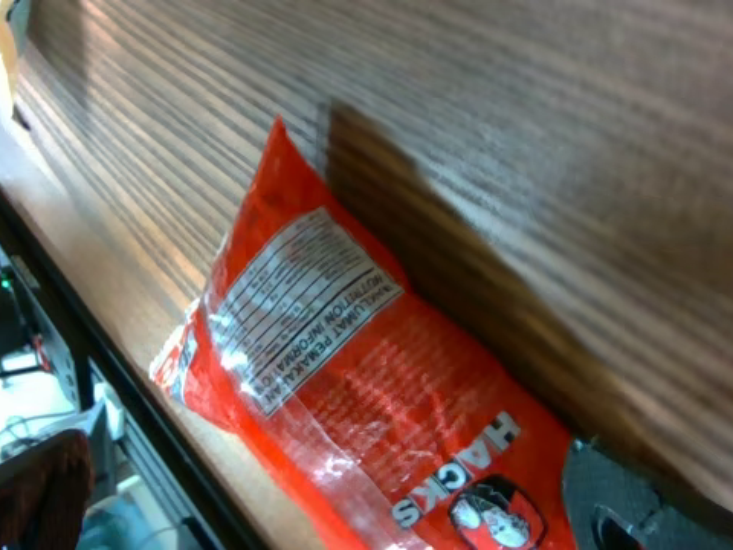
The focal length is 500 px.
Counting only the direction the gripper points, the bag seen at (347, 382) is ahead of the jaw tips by 0.018 m.
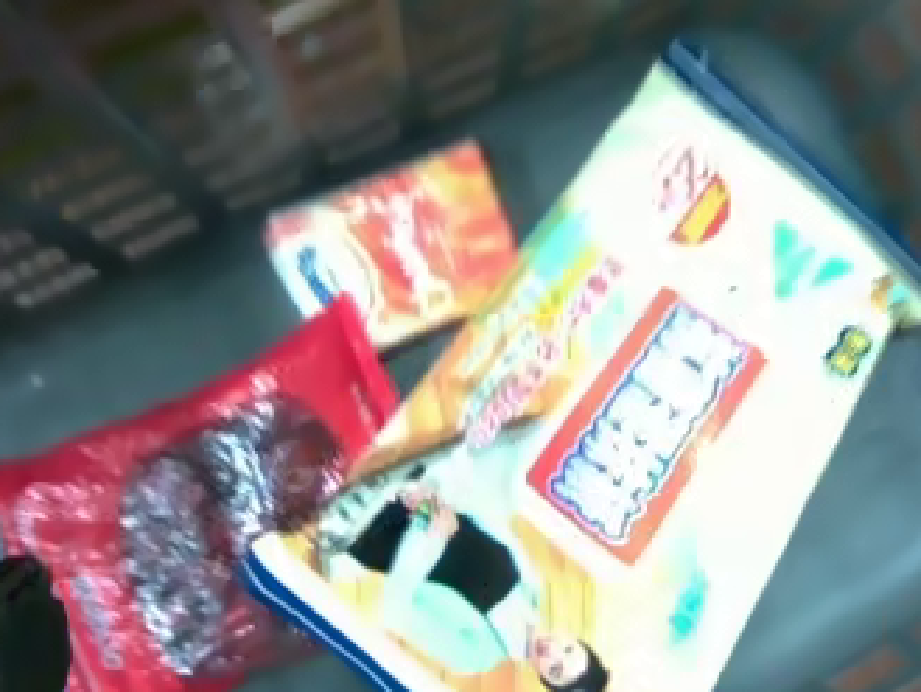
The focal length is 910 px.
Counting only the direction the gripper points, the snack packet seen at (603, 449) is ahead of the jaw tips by 0.160 m.
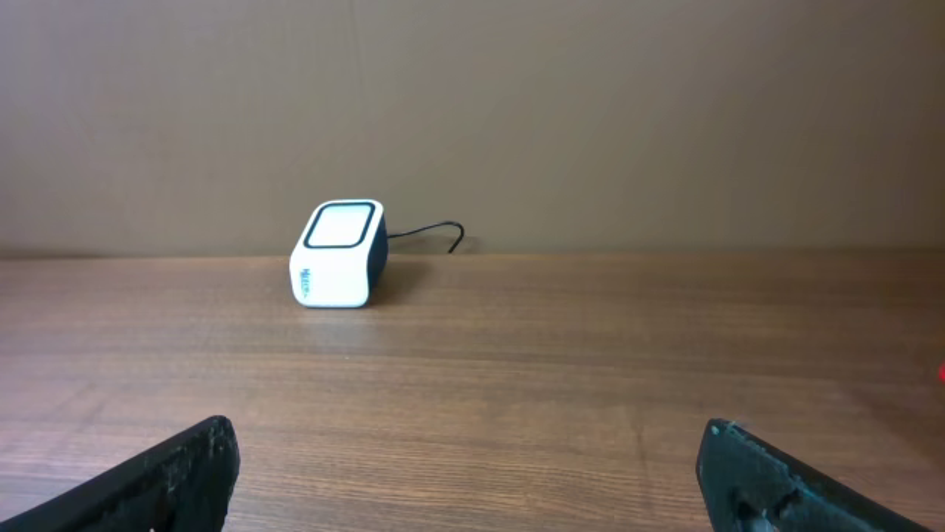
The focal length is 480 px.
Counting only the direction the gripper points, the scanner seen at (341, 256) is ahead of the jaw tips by 0.399 m.
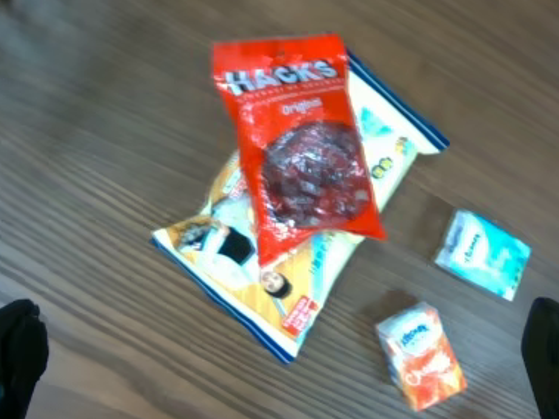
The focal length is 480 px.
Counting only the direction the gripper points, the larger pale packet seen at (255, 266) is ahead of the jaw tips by 0.201 m.
